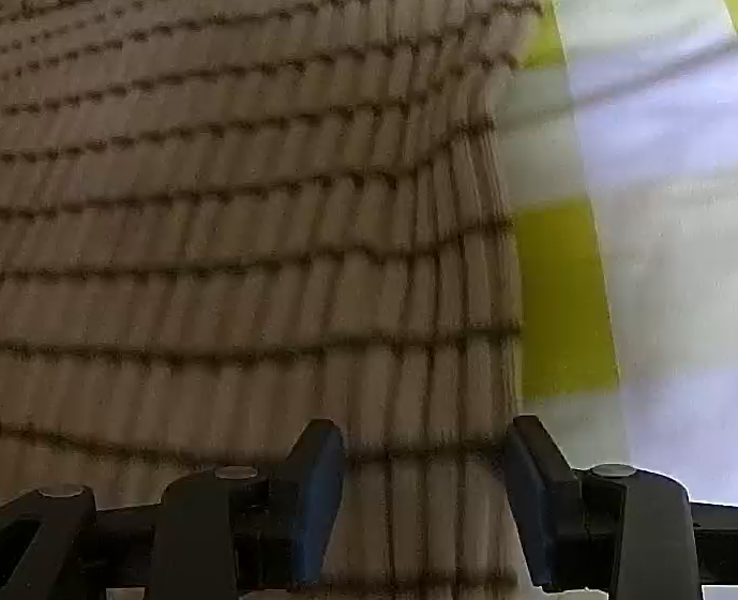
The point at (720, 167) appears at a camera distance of 20 cm.
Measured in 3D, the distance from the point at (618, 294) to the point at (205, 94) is 16 cm.
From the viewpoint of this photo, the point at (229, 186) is 25 cm away.
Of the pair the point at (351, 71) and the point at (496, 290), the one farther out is the point at (351, 71).
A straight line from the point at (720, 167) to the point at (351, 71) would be 12 cm long.
